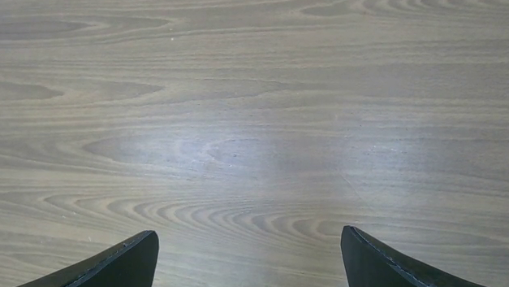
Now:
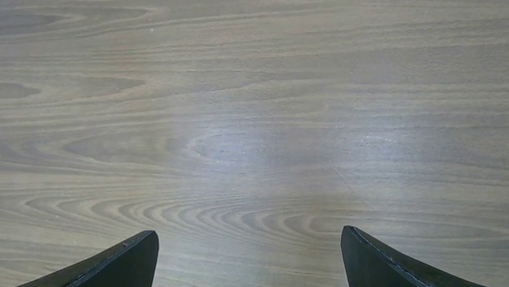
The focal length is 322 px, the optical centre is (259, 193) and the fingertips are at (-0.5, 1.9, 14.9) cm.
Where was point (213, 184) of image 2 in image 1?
[226, 187]
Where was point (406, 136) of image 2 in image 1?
[411, 147]
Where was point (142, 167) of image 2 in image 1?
[158, 168]
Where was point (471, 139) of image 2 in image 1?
[473, 151]
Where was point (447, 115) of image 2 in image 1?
[451, 127]
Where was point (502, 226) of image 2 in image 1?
[501, 235]
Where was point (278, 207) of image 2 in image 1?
[288, 210]
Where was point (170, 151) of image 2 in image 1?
[186, 154]
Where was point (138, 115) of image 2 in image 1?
[156, 119]
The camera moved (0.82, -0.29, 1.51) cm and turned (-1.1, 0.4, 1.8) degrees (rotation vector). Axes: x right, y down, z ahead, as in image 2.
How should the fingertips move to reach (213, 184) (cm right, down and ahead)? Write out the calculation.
Same point in image 1: (226, 187)
Lens distortion: small
Corrected for the turn = (226, 187) rotated by (1.1, -0.4, -1.8) degrees = (223, 182)
Disparity in x = 223 - 213 = 10 px
Pixels from centre = 223 - 259 = -36 px
Depth = (focal length * move right - pixels from centre * move ahead) / disparity = (322 * 0.82 - (-36) * 1.51) / 10 = (264.04 - (-54.36)) / 10 = 318.4 / 10 = 31.8 cm
Right of the camera = (x - centre x) * depth / focal length = (213 - 259) * 31.8 / 322 = -4.5 cm
Down from the camera = (y - centre y) * depth / focal length = (184 - 193) * 31.8 / 322 = -0.9 cm
Offset = (right, down, depth) - fingertips = (-4.5, -0.9, 31.8) - (-0.5, 1.9, 14.9) = (-4.0, -2.8, 16.9) cm
If I closed now, would that point be between the fingertips? no
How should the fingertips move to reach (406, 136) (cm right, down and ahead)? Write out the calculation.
Same point in image 1: (411, 147)
Lens distortion: small
Corrected for the turn = (411, 147) rotated by (1.1, -0.4, -1.8) degrees = (407, 136)
Disparity in x = 407 - 406 = 1 px, too small to triangulate
Depth ≈ 27.5 cm
Right of the camera = (x - centre x) * depth / focal length = (406 - 259) * 27.5 / 322 = 12.6 cm
Down from the camera = (y - centre y) * depth / focal length = (136 - 193) * 27.5 / 322 = -4.9 cm
Offset = (right, down, depth) - fingertips = (12.6, -4.9, 27.5) - (-0.5, 1.9, 14.9) = (13.1, -6.8, 12.6) cm
If I closed now, would that point be between the fingertips? no
